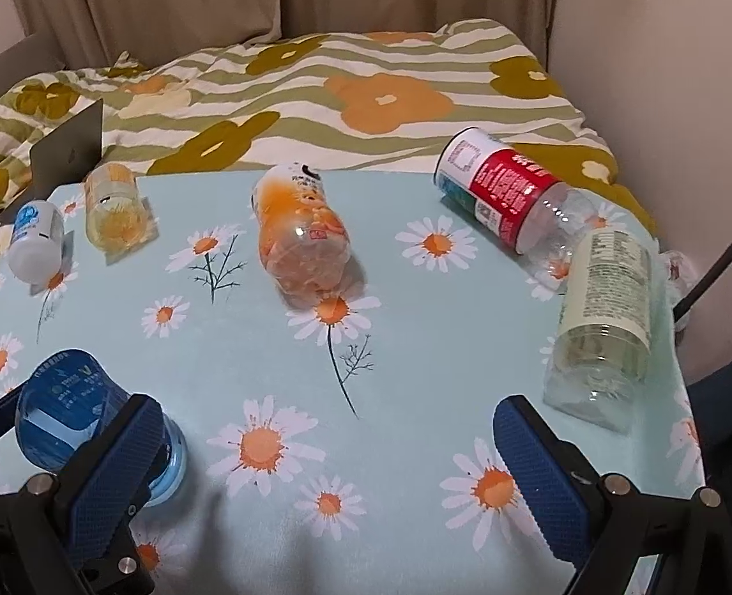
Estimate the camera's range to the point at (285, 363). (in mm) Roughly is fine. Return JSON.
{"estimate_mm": 245}
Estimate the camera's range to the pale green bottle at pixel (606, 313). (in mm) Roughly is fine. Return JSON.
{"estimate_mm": 182}
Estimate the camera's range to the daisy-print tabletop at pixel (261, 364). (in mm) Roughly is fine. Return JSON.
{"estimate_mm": 245}
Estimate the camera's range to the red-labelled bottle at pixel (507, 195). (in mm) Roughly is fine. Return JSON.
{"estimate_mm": 258}
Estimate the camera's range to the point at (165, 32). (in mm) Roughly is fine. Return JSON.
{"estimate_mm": 1193}
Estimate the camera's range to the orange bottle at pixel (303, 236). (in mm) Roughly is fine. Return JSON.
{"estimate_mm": 236}
